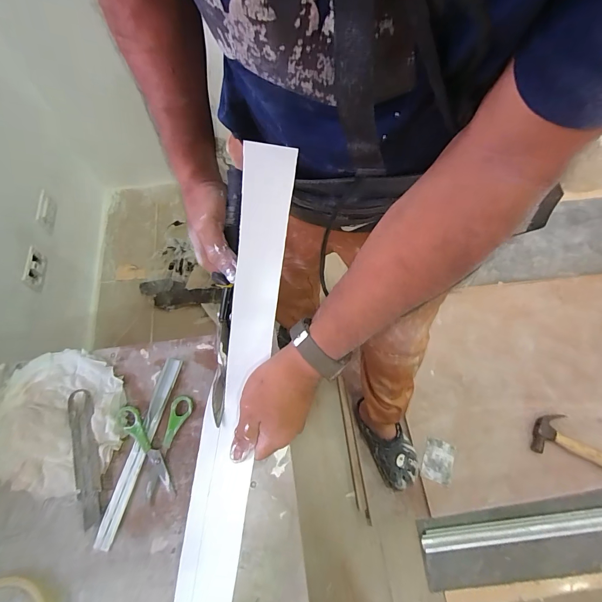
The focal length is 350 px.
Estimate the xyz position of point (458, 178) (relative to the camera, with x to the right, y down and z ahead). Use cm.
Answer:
(10.5, -8.2, 23.1)

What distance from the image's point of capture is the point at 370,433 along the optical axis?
91.8 centimetres

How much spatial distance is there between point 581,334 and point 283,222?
4.056 feet

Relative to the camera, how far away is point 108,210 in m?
1.33

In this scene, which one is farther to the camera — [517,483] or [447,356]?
[447,356]

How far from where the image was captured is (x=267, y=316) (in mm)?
328

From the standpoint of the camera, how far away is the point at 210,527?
333 millimetres

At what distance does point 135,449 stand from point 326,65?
1.497ft

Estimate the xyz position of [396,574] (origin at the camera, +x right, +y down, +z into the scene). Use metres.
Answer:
(0.233, 0.667, 0.846)

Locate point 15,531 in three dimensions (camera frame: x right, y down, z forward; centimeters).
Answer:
(-32.4, 26.2, 39.5)

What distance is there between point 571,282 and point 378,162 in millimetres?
1283

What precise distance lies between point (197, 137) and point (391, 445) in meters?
0.83

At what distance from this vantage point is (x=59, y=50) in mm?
1107

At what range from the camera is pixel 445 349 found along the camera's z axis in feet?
3.55

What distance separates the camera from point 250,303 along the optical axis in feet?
1.05

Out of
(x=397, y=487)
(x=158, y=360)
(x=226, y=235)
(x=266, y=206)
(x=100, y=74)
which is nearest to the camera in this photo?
(x=266, y=206)

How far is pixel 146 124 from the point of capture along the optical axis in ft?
4.83

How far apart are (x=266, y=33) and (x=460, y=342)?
1073mm

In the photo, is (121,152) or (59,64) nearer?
(59,64)

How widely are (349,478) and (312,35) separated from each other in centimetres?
99.9

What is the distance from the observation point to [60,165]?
1.09 meters

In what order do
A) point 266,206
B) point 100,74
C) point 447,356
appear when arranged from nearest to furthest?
point 266,206
point 447,356
point 100,74

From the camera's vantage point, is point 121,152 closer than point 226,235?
No
